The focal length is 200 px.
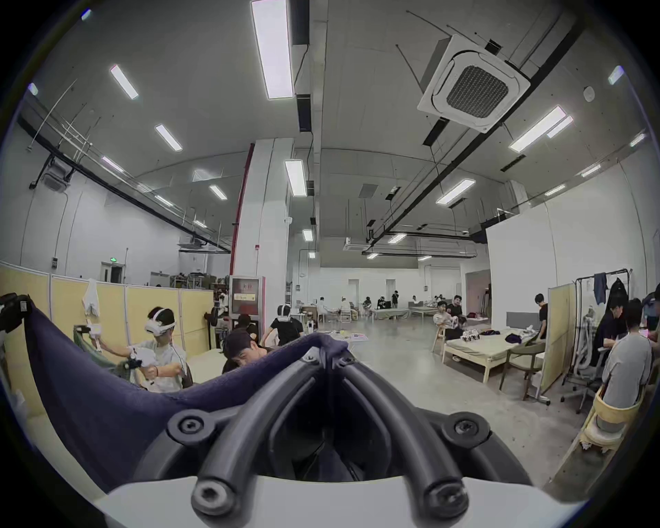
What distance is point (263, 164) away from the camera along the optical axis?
417.6 cm

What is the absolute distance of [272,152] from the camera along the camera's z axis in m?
4.248

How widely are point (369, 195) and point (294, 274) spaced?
4.746m

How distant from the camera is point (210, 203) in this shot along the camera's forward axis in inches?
285.89

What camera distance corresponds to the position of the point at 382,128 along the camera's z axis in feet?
12.736

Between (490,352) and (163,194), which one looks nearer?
(490,352)

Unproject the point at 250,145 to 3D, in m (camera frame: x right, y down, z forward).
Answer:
(-2.179, -3.259, 4.451)

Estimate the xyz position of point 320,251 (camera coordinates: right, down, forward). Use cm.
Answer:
(-46.7, -60.5, 912.2)

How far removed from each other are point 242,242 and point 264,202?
1.027m

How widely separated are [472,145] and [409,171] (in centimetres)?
343.5

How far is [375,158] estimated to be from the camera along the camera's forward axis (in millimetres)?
5001

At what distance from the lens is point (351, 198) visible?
25.067 ft

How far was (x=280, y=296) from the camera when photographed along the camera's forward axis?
385.0 cm

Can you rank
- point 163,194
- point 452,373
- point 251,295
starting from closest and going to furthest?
point 452,373, point 251,295, point 163,194

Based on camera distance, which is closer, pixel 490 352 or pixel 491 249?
pixel 490 352

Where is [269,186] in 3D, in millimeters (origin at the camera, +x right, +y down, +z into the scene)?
(-1390, -1779, 4111)

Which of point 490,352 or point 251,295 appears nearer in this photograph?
point 490,352

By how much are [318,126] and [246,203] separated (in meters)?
2.278

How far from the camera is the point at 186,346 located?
2241 mm

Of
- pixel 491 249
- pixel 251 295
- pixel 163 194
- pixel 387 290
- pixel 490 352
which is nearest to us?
pixel 490 352

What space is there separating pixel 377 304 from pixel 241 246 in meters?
7.028

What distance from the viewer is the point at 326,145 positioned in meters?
4.635

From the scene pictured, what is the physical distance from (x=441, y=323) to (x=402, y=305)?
553.7cm
